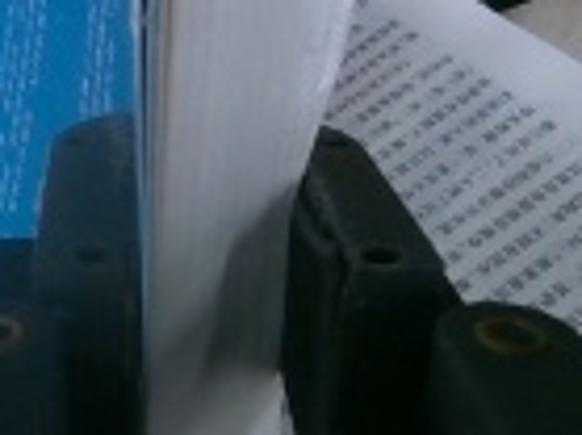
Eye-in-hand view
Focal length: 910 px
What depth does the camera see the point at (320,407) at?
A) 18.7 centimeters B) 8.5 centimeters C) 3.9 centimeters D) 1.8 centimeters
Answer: B
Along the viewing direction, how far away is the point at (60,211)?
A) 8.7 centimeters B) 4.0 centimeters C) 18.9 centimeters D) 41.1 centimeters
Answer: A
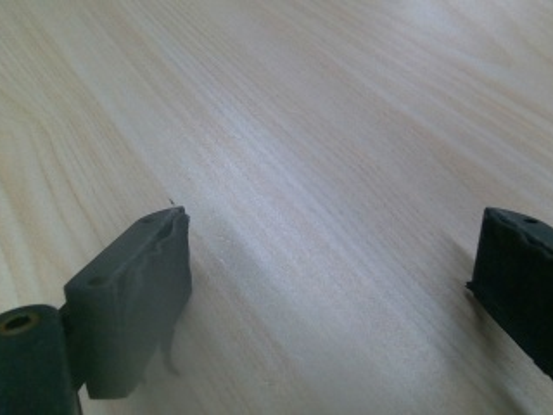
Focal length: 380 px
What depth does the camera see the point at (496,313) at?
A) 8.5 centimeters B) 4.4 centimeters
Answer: A
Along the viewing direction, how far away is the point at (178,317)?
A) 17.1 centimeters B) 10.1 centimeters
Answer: B
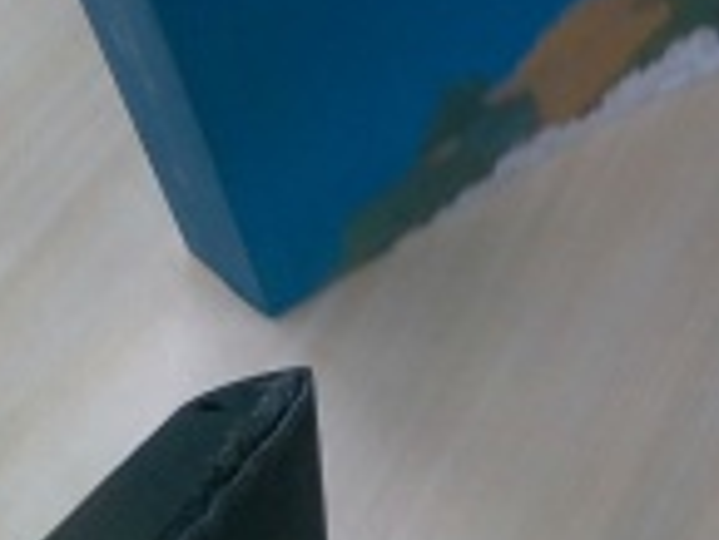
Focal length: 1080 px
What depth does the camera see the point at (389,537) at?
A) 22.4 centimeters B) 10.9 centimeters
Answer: A
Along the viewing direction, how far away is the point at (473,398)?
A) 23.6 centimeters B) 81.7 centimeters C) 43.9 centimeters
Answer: A
